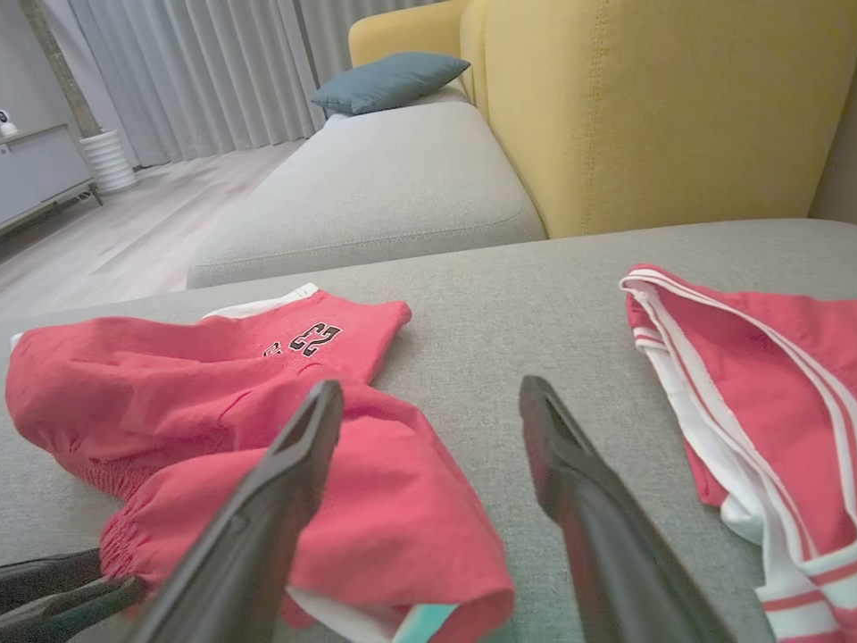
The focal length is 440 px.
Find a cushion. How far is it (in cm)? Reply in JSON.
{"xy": [398, 188], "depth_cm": 70.1}
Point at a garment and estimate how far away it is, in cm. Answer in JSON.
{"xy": [830, 394], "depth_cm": 18.8}
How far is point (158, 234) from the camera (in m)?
2.024
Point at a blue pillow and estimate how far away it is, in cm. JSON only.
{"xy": [386, 83], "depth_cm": 151.9}
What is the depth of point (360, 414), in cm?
20.1
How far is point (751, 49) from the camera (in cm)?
42.5
